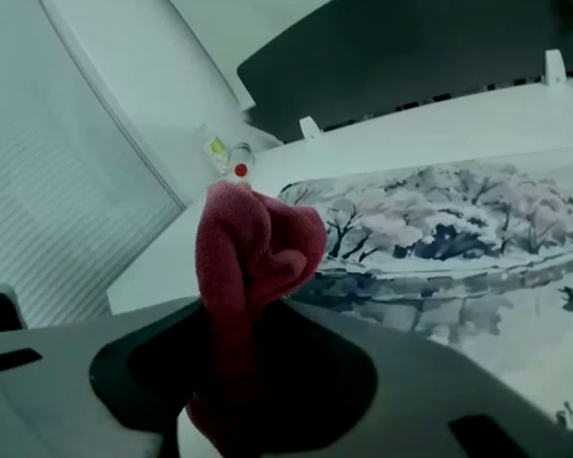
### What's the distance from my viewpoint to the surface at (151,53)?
0.417 m

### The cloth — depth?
0.096 m

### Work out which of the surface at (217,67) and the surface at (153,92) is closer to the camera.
the surface at (153,92)

